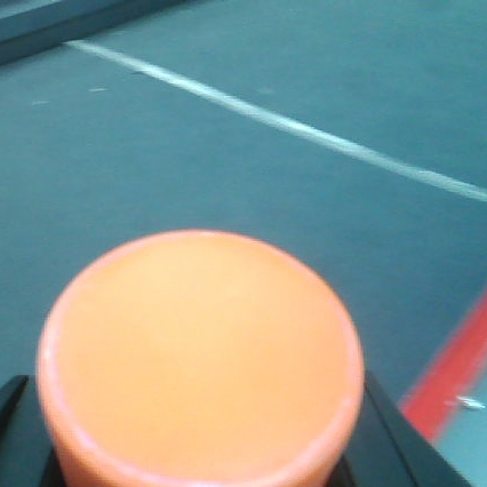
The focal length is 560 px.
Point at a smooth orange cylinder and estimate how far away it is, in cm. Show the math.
Position in the image: (200, 374)
Edges: (39, 389), (361, 389)
Apparent span = 361 − 39 = 322 px
True span ≈ 4.8 cm
Distance = focal length × true span ÷ apparent span = 560 × 4.8 ÷ 322 = 8.3 cm
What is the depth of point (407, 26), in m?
0.981
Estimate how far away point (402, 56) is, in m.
0.978
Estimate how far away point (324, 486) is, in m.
0.089
